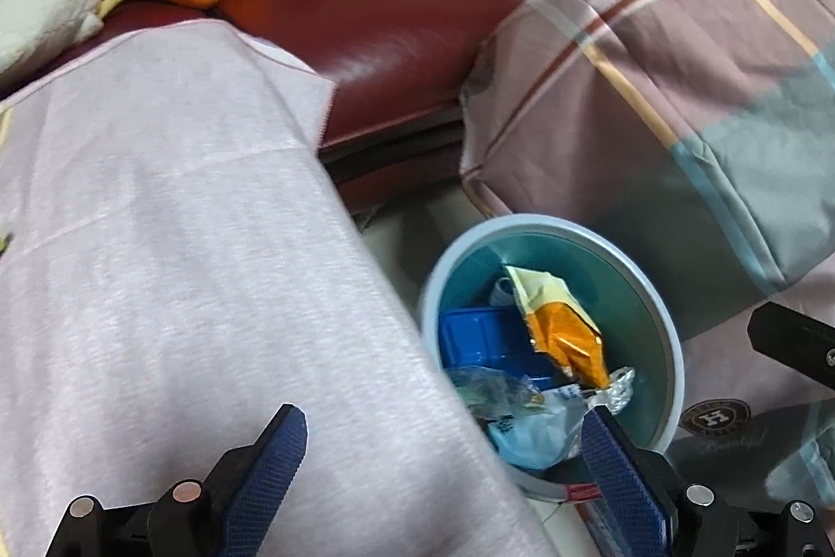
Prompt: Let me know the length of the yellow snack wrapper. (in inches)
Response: 5.4 inches

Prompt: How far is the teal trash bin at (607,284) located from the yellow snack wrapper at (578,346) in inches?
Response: 2.7 inches

